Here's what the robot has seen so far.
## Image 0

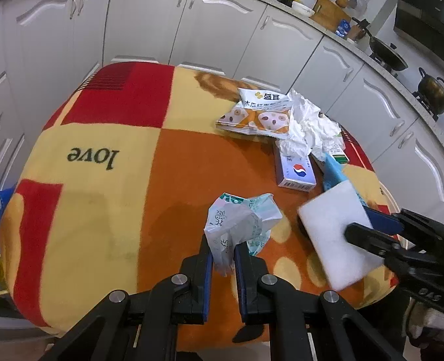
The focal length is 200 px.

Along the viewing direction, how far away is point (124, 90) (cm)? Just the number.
24.1
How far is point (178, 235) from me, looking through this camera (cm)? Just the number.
15.7
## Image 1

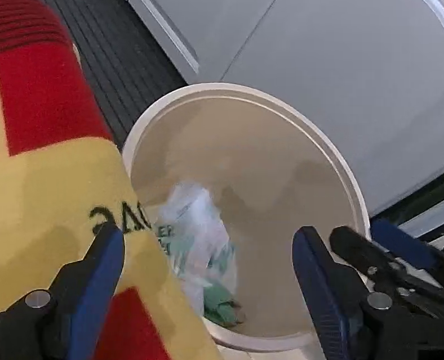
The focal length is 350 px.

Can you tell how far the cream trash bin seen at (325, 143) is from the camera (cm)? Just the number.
38.9
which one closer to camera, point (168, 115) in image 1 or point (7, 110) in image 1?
point (7, 110) in image 1
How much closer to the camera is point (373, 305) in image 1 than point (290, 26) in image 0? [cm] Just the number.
91.5
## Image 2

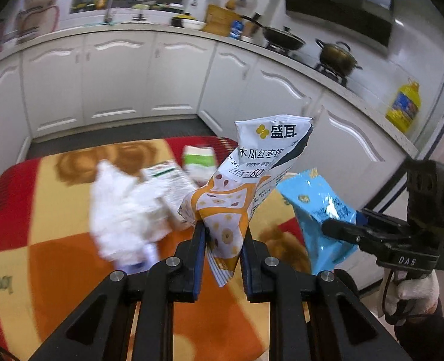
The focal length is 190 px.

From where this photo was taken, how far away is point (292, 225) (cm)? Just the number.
29.9
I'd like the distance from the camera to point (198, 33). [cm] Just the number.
96.5
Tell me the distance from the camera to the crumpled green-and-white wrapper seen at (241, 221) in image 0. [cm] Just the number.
11.0
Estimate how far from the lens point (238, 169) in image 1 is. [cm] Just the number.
46.1
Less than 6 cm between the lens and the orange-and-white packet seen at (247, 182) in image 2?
No
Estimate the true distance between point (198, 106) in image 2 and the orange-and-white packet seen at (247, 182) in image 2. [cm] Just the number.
152.2
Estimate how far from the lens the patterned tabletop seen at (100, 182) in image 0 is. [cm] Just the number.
15.9
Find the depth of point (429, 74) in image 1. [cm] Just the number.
45.6
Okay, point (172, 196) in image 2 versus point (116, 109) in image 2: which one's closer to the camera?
point (172, 196) in image 2
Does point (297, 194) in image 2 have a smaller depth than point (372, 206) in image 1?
Yes
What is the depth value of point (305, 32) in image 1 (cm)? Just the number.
58.9
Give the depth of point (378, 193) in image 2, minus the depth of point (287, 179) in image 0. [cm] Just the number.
32.1
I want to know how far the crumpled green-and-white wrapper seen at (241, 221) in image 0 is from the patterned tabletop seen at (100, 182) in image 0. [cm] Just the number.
13.2
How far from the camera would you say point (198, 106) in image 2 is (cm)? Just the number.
146.7
